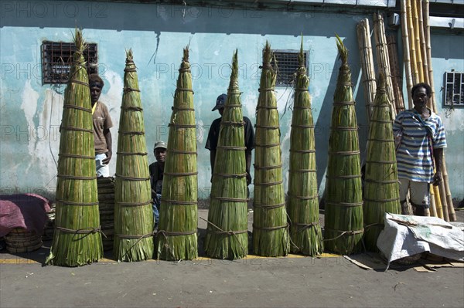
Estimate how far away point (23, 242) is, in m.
4.64
